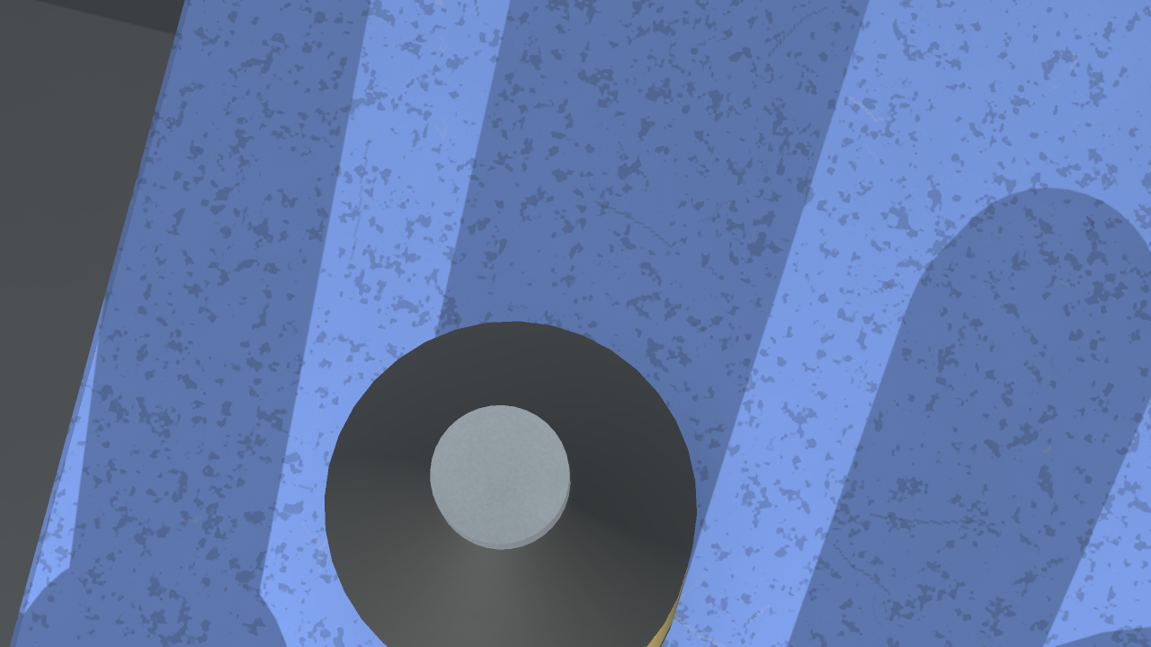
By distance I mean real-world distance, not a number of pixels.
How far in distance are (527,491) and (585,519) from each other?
0.035m

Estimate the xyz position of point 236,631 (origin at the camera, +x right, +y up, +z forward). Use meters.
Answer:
(-0.101, -0.092, 1.107)

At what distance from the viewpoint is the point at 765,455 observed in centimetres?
111.3

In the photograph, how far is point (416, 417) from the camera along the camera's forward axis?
2.786 ft

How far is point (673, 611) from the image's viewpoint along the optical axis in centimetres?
98.2

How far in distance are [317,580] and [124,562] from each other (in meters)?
0.058

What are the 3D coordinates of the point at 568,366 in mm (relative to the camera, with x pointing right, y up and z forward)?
(-2, -10, 863)

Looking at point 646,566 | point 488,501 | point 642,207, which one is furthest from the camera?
point 642,207

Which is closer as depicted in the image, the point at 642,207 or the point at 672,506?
the point at 672,506

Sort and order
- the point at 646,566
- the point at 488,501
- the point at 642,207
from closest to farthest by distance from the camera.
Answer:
the point at 488,501
the point at 646,566
the point at 642,207

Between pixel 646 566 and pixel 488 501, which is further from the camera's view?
pixel 646 566

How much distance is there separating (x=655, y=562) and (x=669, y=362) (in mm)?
258

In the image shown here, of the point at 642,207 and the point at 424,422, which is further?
the point at 642,207

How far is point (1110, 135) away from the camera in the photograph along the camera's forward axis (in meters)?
1.124

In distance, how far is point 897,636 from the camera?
1.105 metres

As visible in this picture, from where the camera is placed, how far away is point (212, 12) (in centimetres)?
113.3

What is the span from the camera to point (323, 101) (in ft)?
3.703

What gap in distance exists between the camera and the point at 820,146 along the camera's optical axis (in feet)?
3.691

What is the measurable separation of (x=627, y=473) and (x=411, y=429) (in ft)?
0.165

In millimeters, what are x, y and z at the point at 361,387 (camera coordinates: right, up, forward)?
(-64, -19, 1117)

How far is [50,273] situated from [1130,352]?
0.845m

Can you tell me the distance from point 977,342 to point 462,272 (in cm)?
15.6

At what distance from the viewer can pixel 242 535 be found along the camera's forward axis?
111.1 cm
